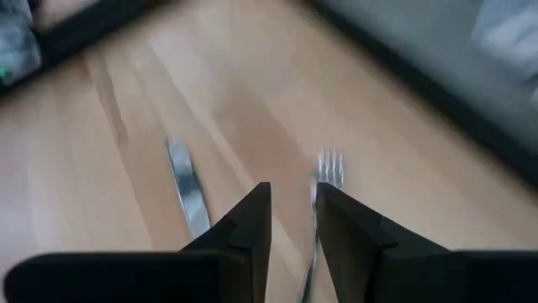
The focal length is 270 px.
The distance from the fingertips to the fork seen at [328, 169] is 110 mm.
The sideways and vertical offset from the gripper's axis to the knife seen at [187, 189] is 78 mm left and 55 mm down.
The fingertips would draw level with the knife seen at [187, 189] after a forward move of 108 mm.
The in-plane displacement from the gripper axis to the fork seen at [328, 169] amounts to 37 mm right and 32 mm down.
